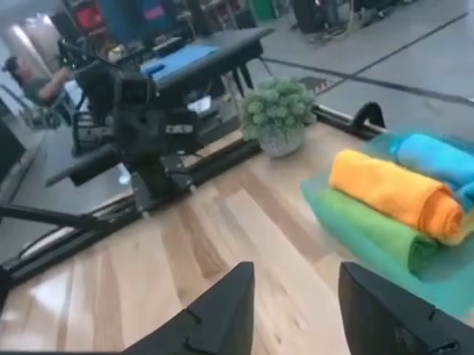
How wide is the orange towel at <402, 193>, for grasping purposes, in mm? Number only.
55
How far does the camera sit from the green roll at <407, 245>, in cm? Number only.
37.9
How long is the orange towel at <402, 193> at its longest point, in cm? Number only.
17.2
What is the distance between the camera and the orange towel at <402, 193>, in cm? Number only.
41.5
